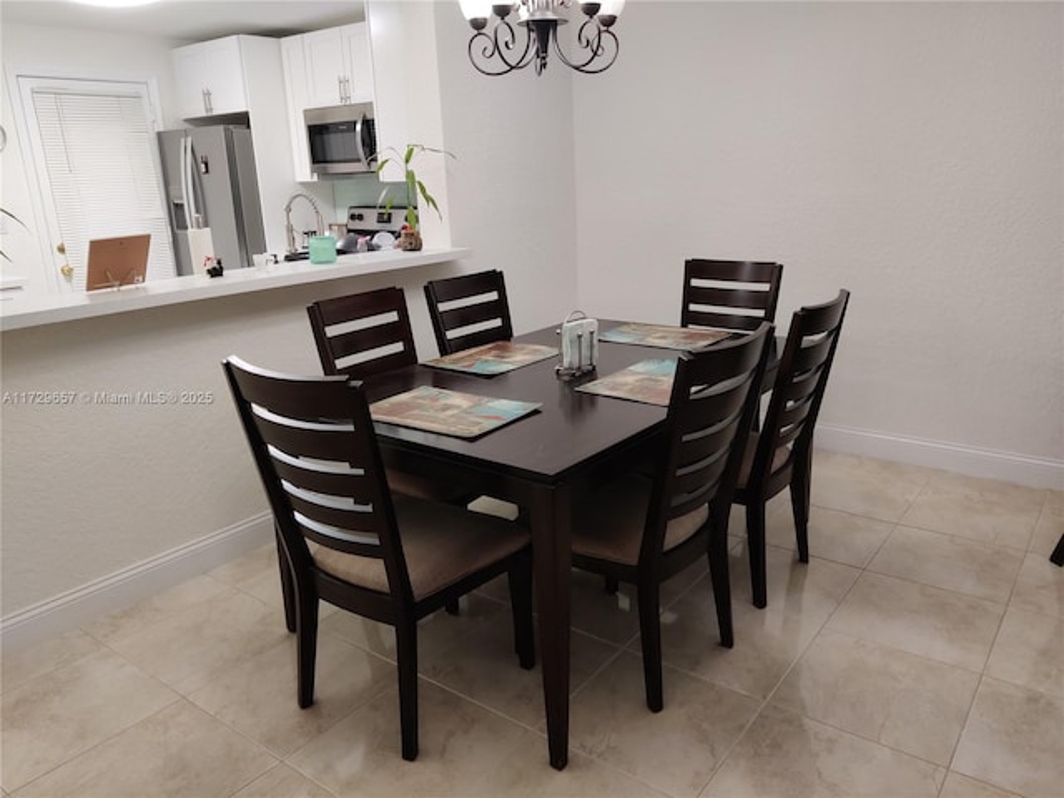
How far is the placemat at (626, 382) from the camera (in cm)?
219.1
